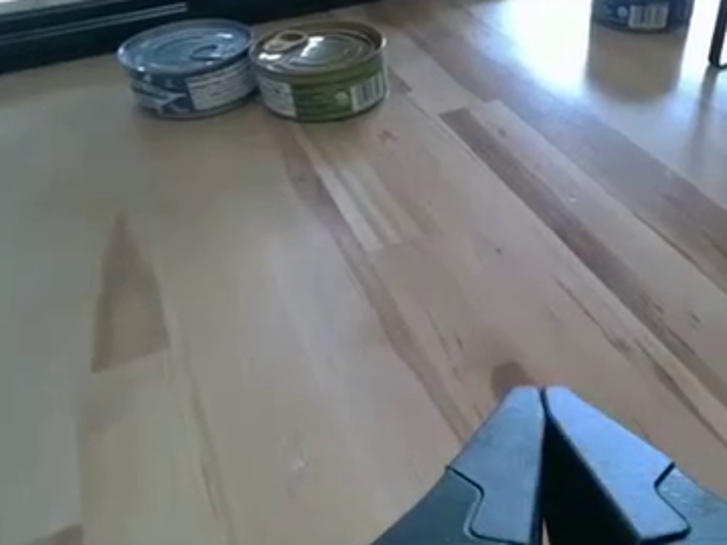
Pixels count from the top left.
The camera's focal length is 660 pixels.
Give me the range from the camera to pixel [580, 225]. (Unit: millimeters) I'd estimate 317 millimeters.
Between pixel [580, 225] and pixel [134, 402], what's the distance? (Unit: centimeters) My estimate is 21.3 centimeters.
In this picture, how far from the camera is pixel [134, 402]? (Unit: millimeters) Close to 271 millimeters.
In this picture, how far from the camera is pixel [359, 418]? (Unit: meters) Roughly 0.248 meters.
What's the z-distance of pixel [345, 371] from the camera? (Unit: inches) I'd say 10.5 inches.
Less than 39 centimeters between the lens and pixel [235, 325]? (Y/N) Y
